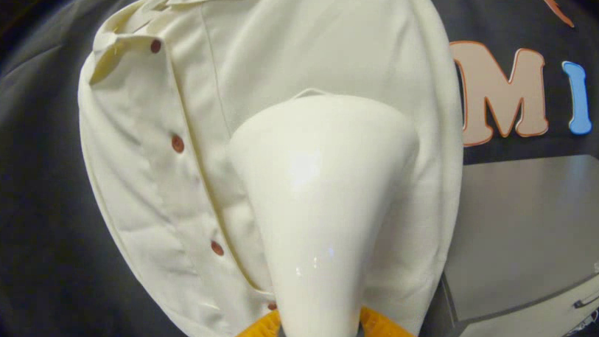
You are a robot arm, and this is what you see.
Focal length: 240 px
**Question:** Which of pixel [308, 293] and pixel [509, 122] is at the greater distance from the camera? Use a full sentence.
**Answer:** Looking at pixel [308, 293] and pixel [509, 122], the one further back is pixel [509, 122].

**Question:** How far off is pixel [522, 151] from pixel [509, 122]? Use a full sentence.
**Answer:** Pixel [522, 151] lies at a distance from pixel [509, 122] of about 12.3 cm.

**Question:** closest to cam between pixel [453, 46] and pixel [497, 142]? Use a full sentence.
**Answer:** Of the two, pixel [453, 46] and pixel [497, 142], the one nearest the camera is pixel [453, 46].

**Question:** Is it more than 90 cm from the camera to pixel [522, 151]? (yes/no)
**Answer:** No.

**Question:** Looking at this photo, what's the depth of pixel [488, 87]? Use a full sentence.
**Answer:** Pixel [488, 87] has a depth from the camera of 43.4 cm.

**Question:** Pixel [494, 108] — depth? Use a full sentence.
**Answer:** The estimated depth of pixel [494, 108] from the camera is 45.3 cm.

